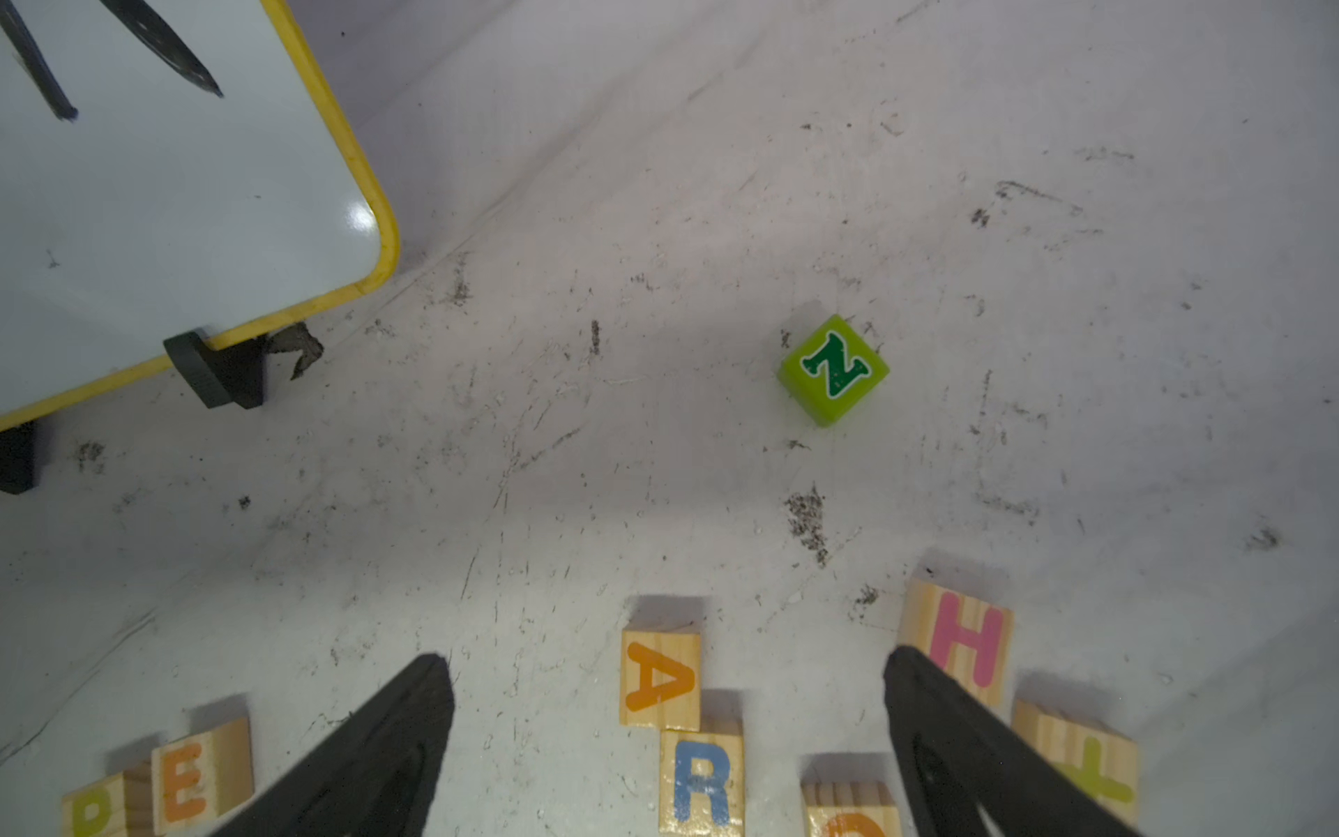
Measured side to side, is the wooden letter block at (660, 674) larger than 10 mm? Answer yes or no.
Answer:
Yes
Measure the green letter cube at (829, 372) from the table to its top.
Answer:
I'd say 20 mm.
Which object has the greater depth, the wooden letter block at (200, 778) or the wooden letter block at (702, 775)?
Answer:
The wooden letter block at (200, 778), by depth.
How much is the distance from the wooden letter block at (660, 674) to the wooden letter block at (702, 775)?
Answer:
My estimate is 33 mm.
